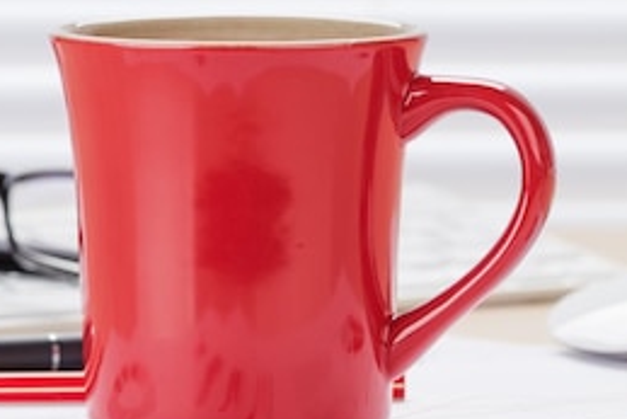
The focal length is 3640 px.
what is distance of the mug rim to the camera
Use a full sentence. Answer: The estimated depth of the mug rim from the camera is 87.4 centimeters.
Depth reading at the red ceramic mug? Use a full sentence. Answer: From where the picture was taken, the red ceramic mug is about 81.4 centimeters away.
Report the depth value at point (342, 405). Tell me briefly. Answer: The range from the camera to point (342, 405) is 82.3 centimeters.
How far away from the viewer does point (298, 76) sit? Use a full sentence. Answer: Seen from the camera, point (298, 76) lies at a depth of 81.2 centimeters.
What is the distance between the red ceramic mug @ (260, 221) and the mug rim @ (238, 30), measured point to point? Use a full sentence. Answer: The direct distance between the red ceramic mug @ (260, 221) and the mug rim @ (238, 30) works out to 7.3 centimeters.
